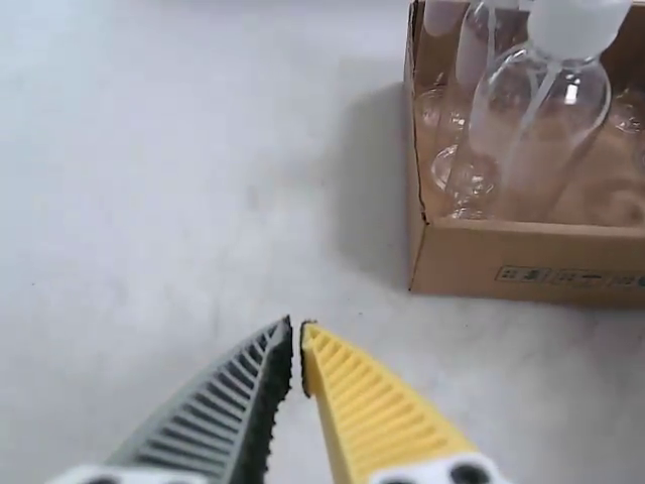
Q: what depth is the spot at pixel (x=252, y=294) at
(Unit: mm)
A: 215
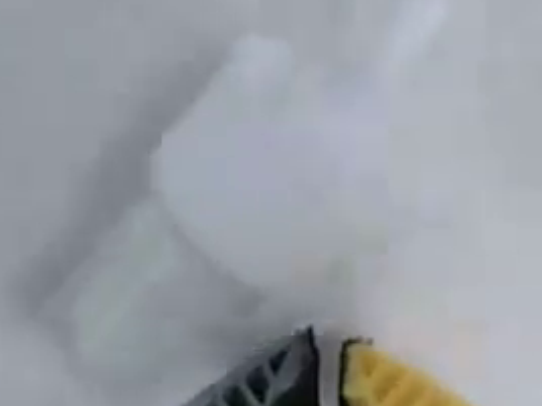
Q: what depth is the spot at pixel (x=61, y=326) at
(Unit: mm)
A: 136
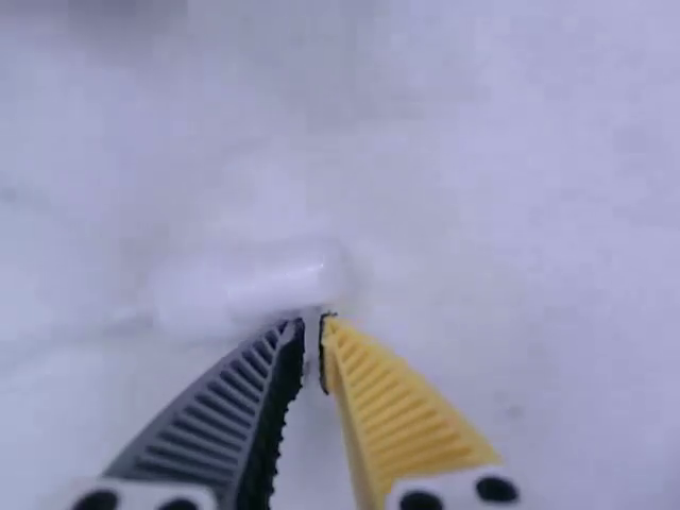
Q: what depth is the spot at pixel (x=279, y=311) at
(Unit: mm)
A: 149
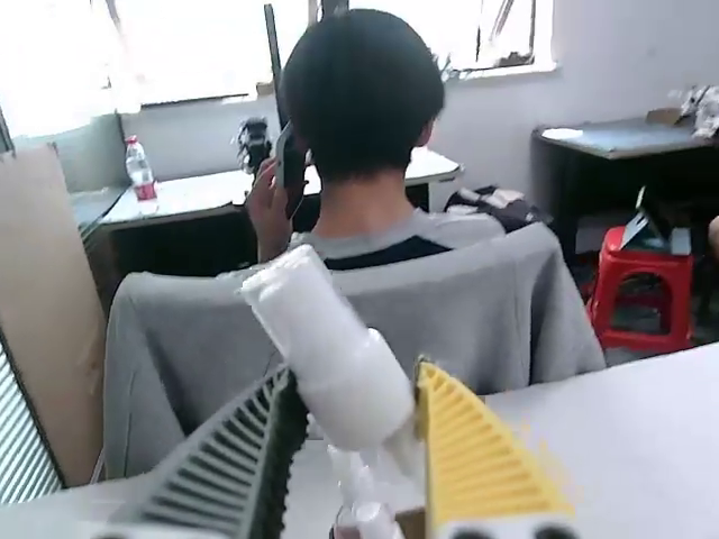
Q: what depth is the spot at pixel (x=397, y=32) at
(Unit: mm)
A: 541
